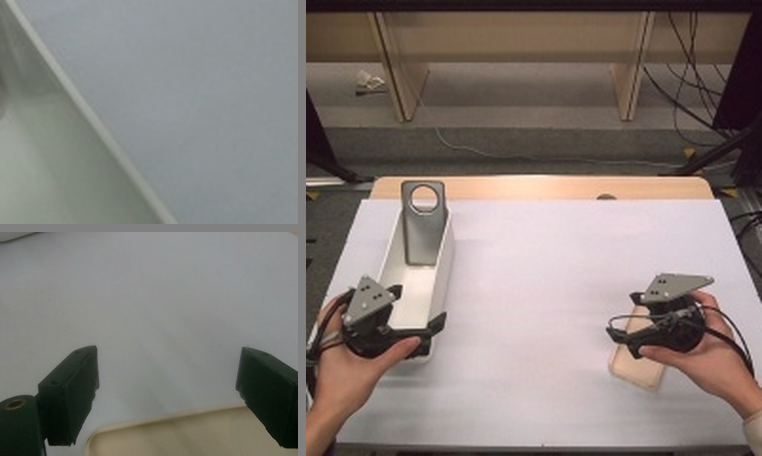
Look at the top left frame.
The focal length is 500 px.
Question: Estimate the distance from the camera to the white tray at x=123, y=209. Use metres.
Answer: 0.154 metres

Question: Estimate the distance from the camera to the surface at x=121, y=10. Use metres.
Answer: 0.340 metres

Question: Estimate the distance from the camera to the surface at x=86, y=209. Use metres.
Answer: 0.202 metres

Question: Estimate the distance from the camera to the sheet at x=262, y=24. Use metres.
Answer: 0.331 metres

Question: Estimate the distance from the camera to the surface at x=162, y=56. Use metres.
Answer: 0.308 metres

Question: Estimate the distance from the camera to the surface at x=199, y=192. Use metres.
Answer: 0.242 metres

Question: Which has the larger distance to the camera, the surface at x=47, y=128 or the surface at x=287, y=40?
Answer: the surface at x=287, y=40

